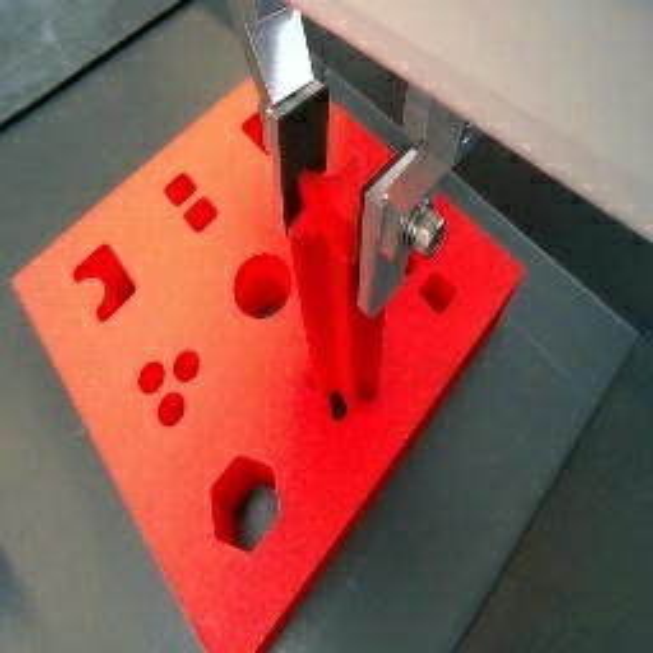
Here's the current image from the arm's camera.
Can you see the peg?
yes
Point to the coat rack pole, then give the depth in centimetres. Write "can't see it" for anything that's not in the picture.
can't see it
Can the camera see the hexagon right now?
yes
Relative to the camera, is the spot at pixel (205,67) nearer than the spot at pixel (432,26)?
no
